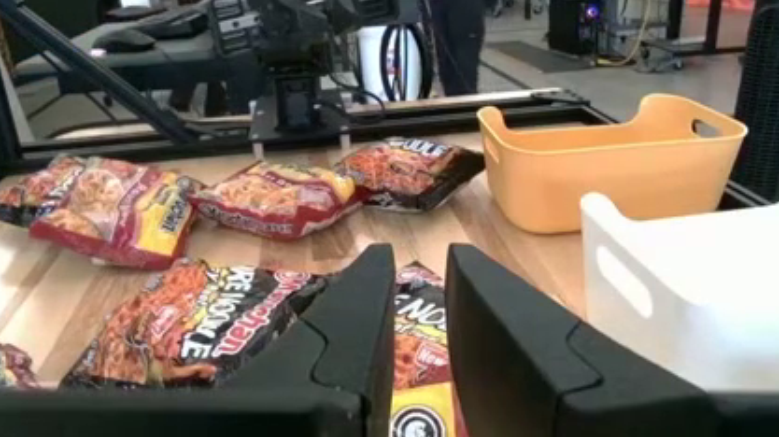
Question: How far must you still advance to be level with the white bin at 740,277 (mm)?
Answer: 256

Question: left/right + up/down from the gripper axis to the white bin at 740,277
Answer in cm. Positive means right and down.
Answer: (24.0, 15.3)

